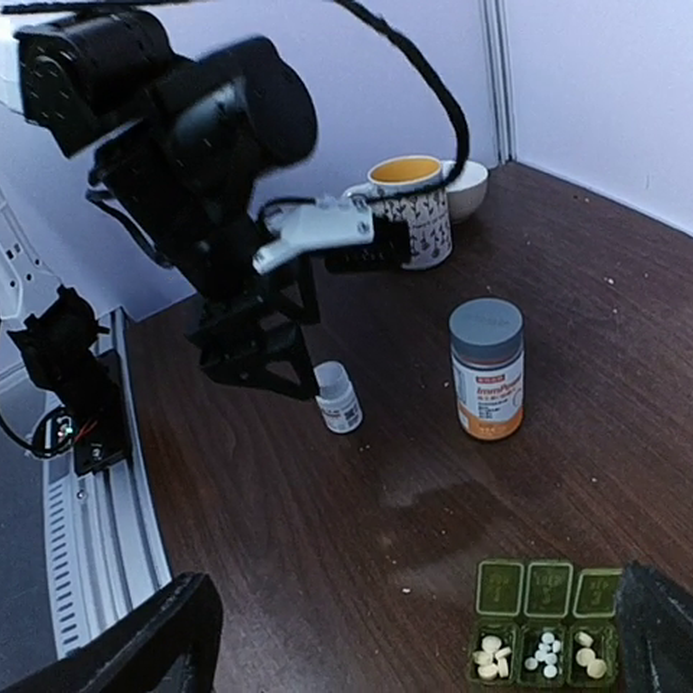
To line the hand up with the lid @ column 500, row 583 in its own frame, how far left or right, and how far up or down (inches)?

right: 2.0 and down: 5.9

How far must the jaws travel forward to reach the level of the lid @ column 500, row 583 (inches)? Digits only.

4.8

